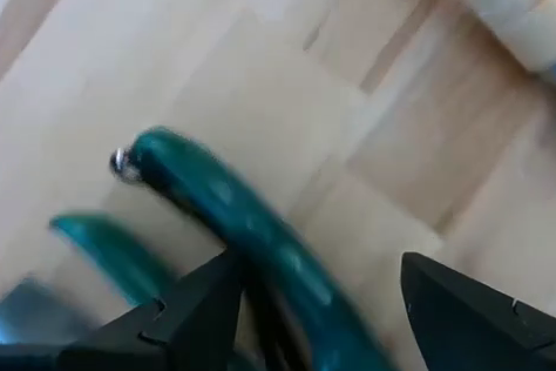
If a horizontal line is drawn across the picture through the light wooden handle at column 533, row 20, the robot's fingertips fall below it.
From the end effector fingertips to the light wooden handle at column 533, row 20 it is 0.086 m.
